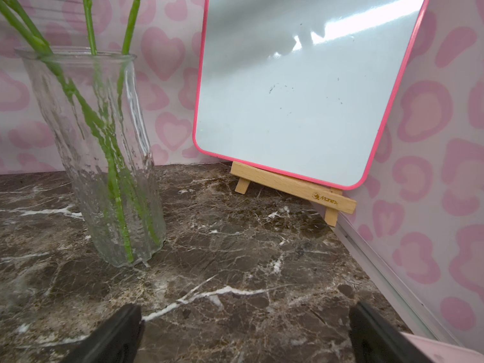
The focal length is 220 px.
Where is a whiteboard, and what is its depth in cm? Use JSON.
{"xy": [303, 64], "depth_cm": 30.0}
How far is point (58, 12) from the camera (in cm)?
33.5
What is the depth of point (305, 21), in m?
0.287
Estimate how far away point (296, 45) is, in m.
0.297
